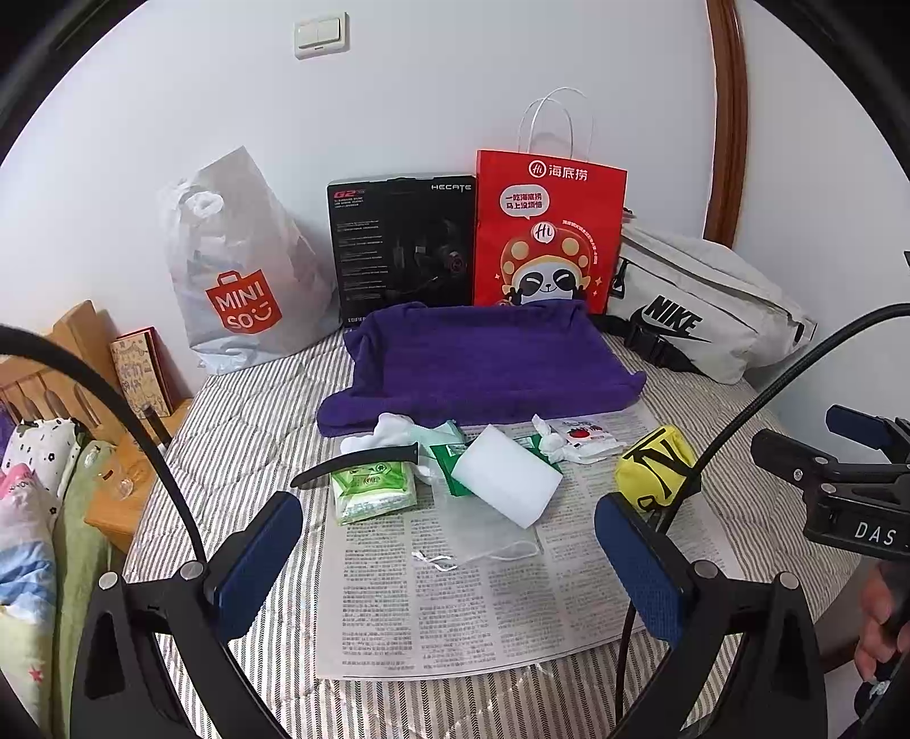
Would a sleeve tailored to the white sponge block located at (497, 468) be too loose on the black box located at (402, 235)? -> No.
Should someone behind the camera, looking the same way, grab the Miniso bag located at (251, 288) with their left or right hand if they want to reach across their body? -> Right.
Set down on a tray, which would leave more free space on it, the black box located at (402, 235) or the white sponge block located at (497, 468)? -> The white sponge block.
